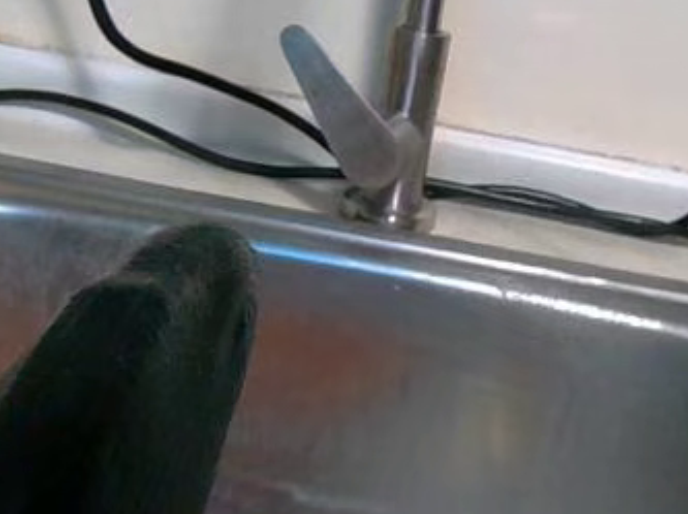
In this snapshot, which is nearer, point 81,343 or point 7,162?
point 81,343

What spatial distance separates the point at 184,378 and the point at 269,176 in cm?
35.4

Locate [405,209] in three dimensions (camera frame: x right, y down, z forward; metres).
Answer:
(0.028, -0.022, 0.378)

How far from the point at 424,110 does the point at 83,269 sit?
16.0 cm

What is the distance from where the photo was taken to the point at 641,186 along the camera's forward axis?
42.5cm

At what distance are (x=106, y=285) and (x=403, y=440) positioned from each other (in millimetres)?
303

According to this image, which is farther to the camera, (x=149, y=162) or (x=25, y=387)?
(x=149, y=162)

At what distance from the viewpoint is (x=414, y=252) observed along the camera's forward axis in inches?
14.24

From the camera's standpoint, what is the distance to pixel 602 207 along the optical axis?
16.65 inches

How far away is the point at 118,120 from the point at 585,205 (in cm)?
24.5

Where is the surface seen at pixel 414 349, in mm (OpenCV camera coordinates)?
(30, 39, 358)

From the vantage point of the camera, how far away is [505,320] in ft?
1.142

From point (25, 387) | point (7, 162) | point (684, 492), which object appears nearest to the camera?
point (25, 387)

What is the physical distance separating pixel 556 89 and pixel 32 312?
27.0 centimetres

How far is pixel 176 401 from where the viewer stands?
0.077m

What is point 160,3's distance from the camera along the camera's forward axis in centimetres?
44.1

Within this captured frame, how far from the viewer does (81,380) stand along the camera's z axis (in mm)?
69

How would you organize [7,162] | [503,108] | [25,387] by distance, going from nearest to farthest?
[25,387] < [7,162] < [503,108]

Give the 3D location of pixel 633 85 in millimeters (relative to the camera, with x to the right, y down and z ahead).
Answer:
(151, -90, 415)

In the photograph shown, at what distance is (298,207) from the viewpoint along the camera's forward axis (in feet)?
1.312

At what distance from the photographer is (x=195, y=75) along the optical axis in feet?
1.256

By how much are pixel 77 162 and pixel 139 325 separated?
360 mm

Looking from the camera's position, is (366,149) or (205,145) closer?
(366,149)
